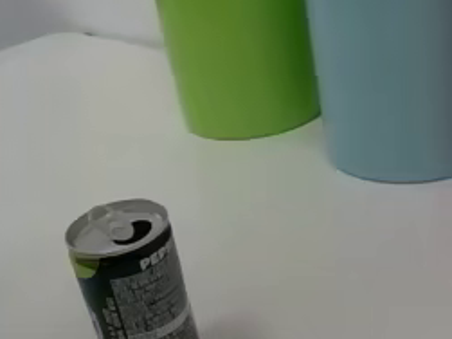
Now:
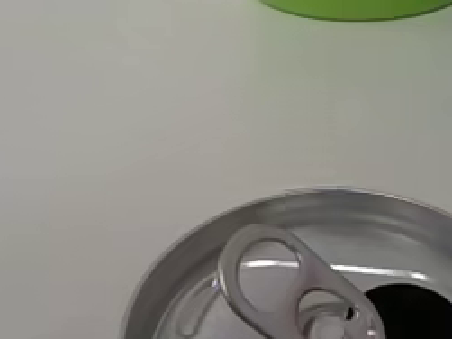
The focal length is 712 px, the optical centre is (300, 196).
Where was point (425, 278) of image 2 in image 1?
[141, 217]
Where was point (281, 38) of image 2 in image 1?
[193, 151]
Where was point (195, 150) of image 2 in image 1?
hidden
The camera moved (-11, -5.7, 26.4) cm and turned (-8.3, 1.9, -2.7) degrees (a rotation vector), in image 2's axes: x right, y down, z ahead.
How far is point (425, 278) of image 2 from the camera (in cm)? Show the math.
Same point in image 1: (141, 217)
Lens distortion: small
Corrected for the turn = (141, 217) rotated by (8.3, -1.9, 2.7) degrees = (116, 105)
Shift in x = 116 - 425 = -309 px
Pixels from centre = 116 - 300 = -184 px
Depth = (focal length × move right - pixels from centre × move ahead) / shift = (712 × (-11) - (-184) × 26.4) / (-309) = (-7832 - (-4857.6)) / (-309) = -2974.4 / (-309) = 9.6 cm
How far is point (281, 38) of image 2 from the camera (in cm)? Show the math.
Same point in image 1: (193, 151)
Lens distortion: small
Corrected for the turn = (193, 151) rotated by (8.3, -1.9, 2.7) degrees = (171, 39)
Shift in x = 171 - 281 = -110 px
Pixels from centre = 171 - 300 = -129 px
Depth = (focal length × move right - pixels from centre × move ahead) / shift = (712 × (-11) - (-129) × 26.4) / (-110) = (-7832 - (-3405.6)) / (-110) = -4426.4 / (-110) = 40.2 cm
